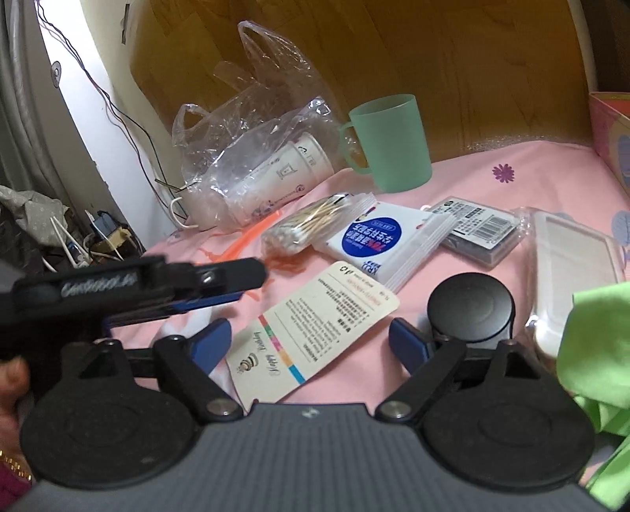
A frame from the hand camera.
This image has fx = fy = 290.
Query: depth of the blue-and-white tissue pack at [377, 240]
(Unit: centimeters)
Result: approx. 21.8 cm
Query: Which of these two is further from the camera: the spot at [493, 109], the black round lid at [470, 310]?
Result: the spot at [493, 109]
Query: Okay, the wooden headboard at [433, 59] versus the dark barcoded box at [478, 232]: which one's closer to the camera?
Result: the dark barcoded box
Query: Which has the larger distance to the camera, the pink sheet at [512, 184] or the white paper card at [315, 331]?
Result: the pink sheet
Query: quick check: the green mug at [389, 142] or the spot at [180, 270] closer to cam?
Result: the spot at [180, 270]
